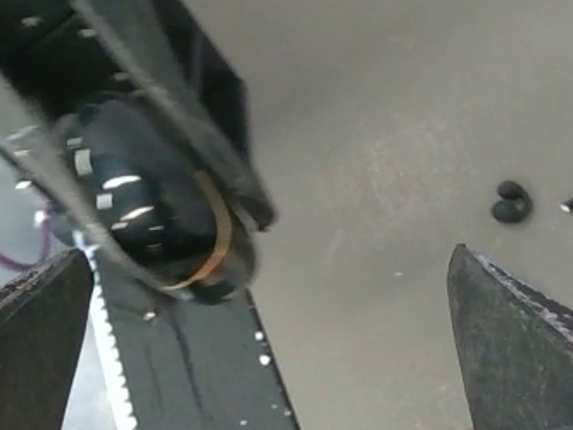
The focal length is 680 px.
As seen in the photo, which lies farther from the camera: the point at (211, 21) or the point at (64, 178)?
Answer: The point at (211, 21)
Please report the distance between the lens and the point at (109, 363). Roughly is fine. Write numbers in words.
Answer: Five hundred seventeen millimetres
Find which of the point at (266, 177) and the point at (508, 204) lies farther from the camera.
Answer: The point at (266, 177)
What's the z-distance of the point at (428, 375) from the camera? Roughly is fine. Write numbers in words.
Answer: Four hundred twenty-four millimetres
I want to know how far the point at (572, 192) is from the camera. Roughly is fine. Write numbers in words.
Answer: Four hundred seventeen millimetres
Length of the straight line joining the point at (64, 178) and the point at (211, 21)? Roughly is fine. Write numbers in words.
Answer: Four hundred forty-four millimetres
